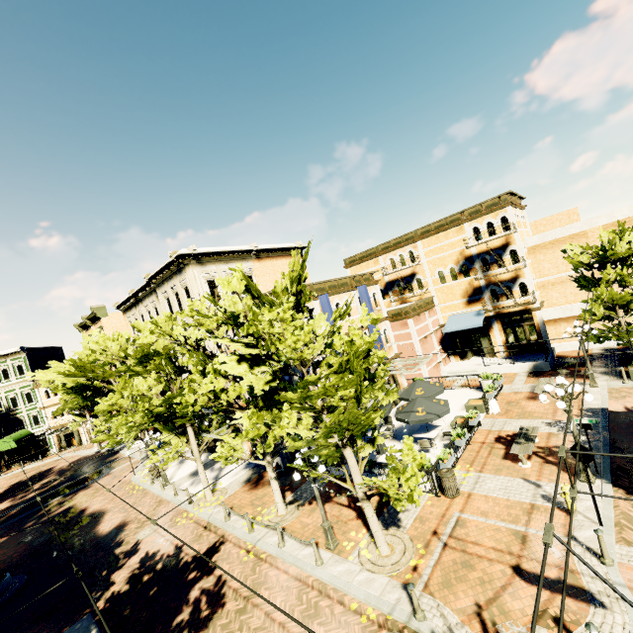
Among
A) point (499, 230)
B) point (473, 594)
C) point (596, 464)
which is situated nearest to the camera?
point (473, 594)

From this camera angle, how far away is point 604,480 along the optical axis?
10.6 meters

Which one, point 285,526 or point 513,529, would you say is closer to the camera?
point 513,529

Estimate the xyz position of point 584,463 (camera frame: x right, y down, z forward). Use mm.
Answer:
(7595, 4169, 8984)

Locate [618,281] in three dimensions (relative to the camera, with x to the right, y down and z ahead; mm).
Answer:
(14992, -1742, 15703)

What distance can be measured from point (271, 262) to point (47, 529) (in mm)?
22741

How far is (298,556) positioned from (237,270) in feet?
33.6

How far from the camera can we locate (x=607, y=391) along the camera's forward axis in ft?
54.4

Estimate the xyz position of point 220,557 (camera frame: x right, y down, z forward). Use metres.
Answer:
(-3.83, 9.57, 12.57)

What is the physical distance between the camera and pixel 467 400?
66.4 ft

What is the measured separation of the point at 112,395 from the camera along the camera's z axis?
2089 cm

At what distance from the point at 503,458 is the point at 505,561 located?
5.31m

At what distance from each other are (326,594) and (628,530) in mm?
8756

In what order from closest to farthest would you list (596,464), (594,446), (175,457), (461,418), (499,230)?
(596,464) < (594,446) < (175,457) < (461,418) < (499,230)

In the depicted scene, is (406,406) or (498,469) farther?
(406,406)

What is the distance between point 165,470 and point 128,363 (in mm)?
11947

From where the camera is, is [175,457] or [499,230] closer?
[175,457]

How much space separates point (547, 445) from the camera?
13.4 m

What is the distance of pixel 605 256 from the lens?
15.8m

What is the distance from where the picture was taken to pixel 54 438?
41.1m

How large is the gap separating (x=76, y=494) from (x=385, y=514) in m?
25.2

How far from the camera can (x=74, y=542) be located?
1708 centimetres

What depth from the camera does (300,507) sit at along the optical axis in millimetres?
14008
